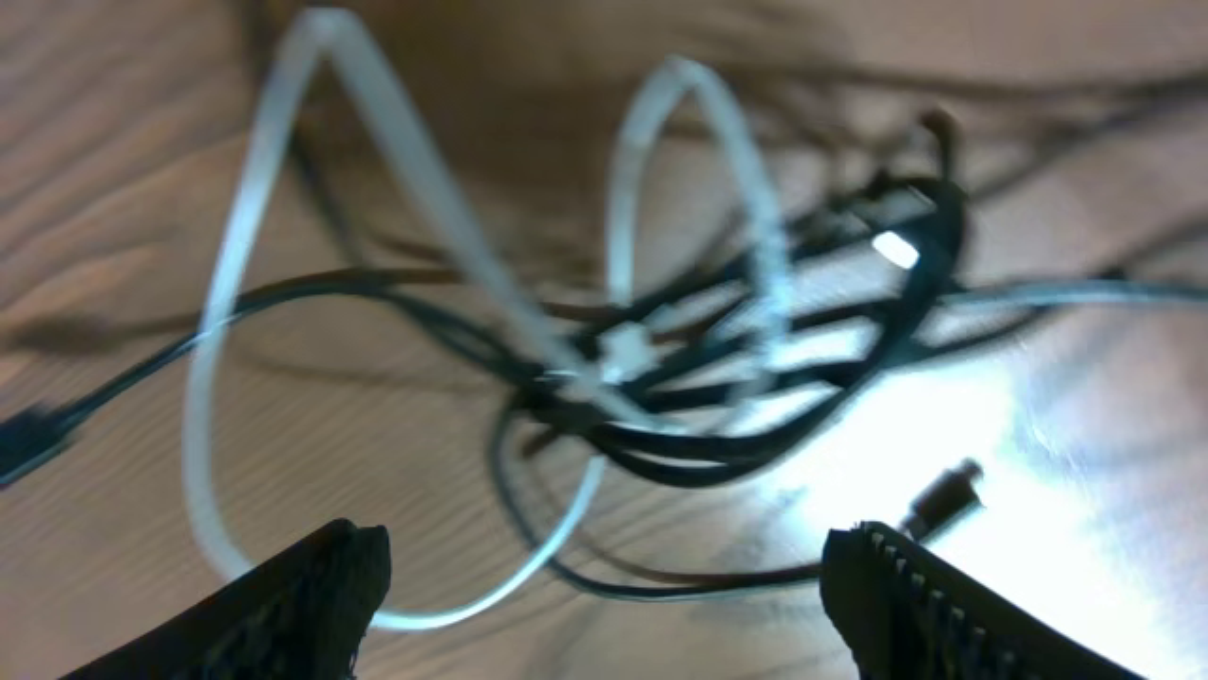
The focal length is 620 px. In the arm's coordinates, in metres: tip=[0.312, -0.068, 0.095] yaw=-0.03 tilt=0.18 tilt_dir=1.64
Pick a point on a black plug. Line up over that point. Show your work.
Black plug: at (34, 431)
Spot straight below the gripper: (612, 355)
Offset right in the image ~ -0.202 m
Offset up in the image ~ -0.031 m
Image right, in the arm's axes = (cos(yaw), sin(yaw)) = (cos(-0.03), sin(-0.03)) = (1.000, -0.030)
Image up, in the arm's axes = (-sin(yaw), cos(yaw)) = (0.030, 1.000)
Move = offset right * image right + offset up * image up = -0.202 * (1.000, -0.030) + (-0.031) * (0.030, 1.000) = (-0.203, -0.025) m
Goal = tip + move = (0.312, -0.068) + (-0.203, -0.025) = (0.109, -0.093) m
Distance to move = sqrt((-0.203)**2 + (-0.025)**2) = 0.205 m
Lined up before the move (within 0.02 m)? 0.205 >= 0.02, so no
